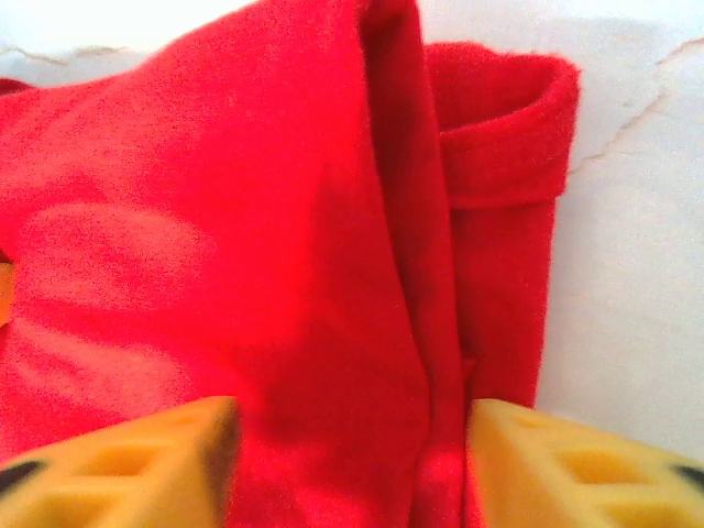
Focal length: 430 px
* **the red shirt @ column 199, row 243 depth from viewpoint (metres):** 0.101
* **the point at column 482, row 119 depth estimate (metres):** 0.090
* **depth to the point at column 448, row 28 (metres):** 0.103
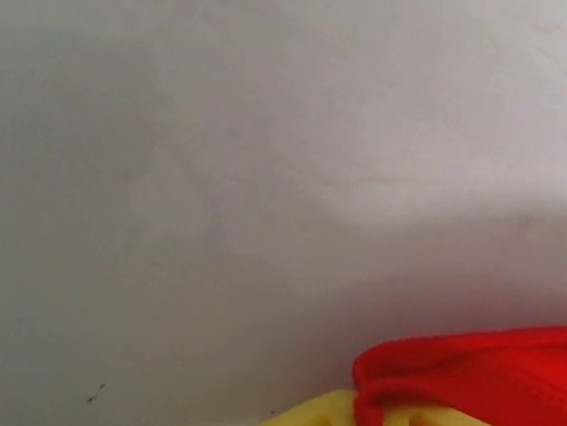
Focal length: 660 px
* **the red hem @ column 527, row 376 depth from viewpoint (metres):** 0.118
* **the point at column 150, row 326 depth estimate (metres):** 0.095
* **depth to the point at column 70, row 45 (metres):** 0.086
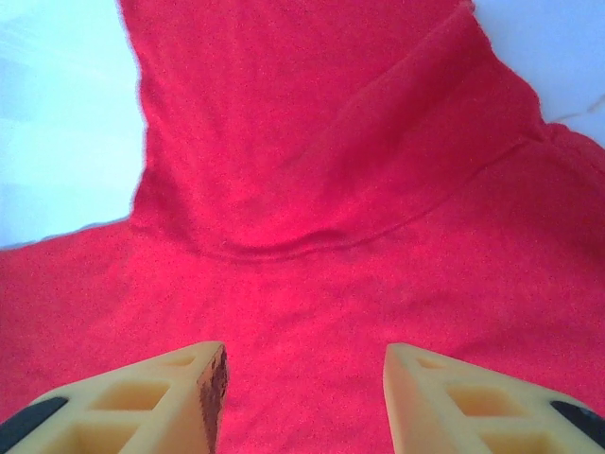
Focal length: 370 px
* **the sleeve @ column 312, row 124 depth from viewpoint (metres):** 0.164
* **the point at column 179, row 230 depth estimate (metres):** 0.208
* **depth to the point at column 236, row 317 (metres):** 0.191
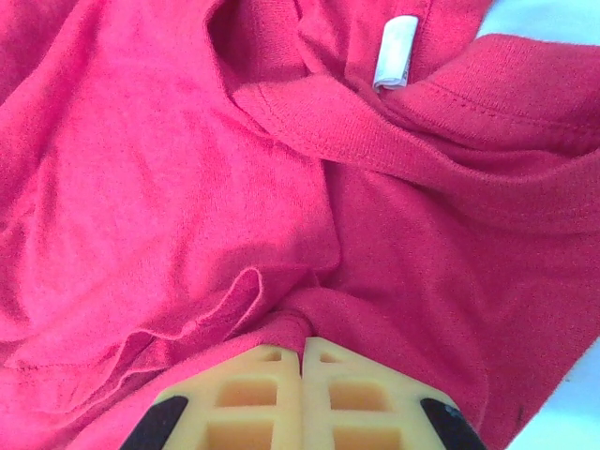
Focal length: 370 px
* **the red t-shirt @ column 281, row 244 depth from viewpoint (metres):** 0.127
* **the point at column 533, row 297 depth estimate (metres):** 0.102
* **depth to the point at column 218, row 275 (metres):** 0.136
